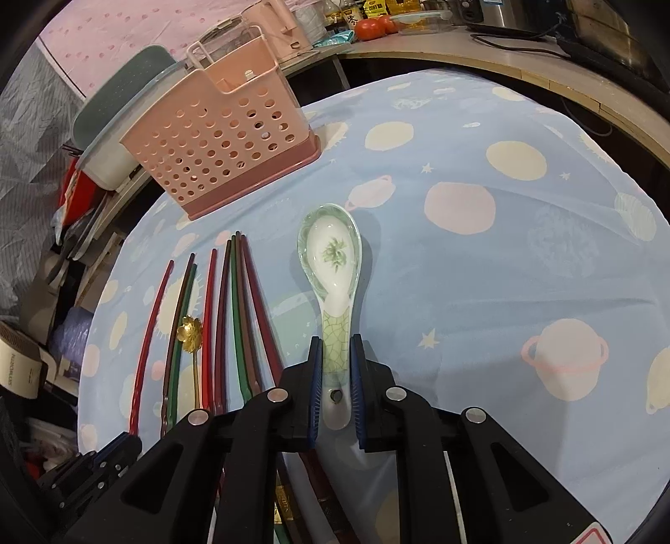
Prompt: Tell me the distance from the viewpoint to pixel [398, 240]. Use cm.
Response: 15 centimetres.

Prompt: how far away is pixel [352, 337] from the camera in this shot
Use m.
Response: 0.11 metres.

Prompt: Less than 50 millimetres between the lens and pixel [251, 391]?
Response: No.

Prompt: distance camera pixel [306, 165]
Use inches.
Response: 9 inches.

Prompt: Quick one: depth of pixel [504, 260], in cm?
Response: 12 centimetres.

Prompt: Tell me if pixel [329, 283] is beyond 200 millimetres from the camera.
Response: No.

